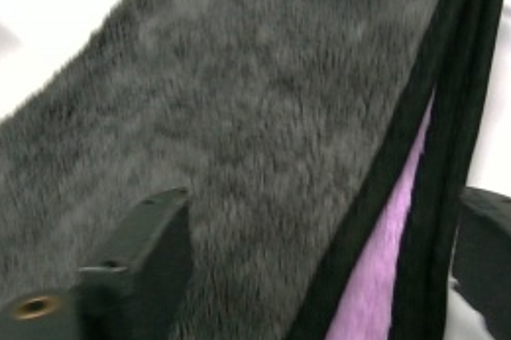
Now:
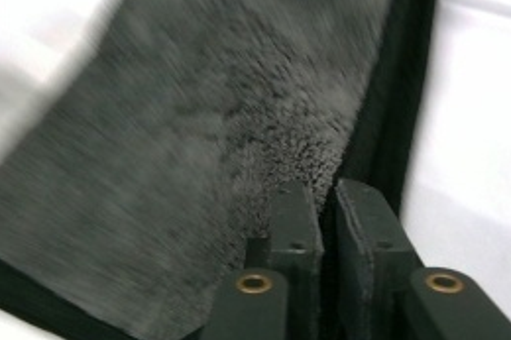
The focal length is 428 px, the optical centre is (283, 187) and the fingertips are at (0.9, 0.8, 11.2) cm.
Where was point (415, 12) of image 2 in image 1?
[471, 28]
